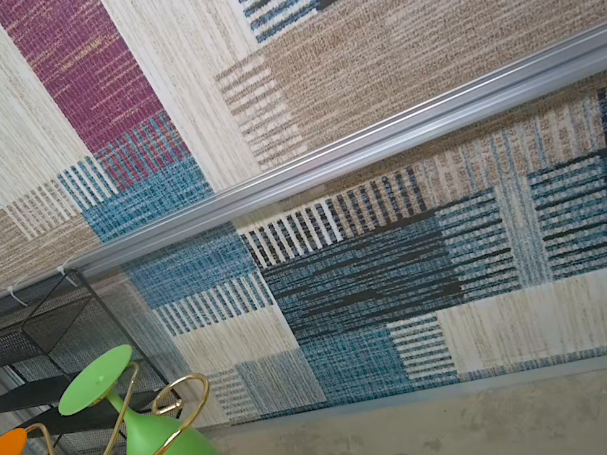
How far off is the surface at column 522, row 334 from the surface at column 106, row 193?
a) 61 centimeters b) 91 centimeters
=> a
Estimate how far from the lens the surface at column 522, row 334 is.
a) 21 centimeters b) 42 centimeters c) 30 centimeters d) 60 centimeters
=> d
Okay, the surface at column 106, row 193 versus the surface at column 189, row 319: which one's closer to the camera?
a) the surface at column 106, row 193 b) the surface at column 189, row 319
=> a
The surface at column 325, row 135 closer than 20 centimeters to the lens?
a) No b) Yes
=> a
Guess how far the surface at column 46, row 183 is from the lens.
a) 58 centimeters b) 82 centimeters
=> a
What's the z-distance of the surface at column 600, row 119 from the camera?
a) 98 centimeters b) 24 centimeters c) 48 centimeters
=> c
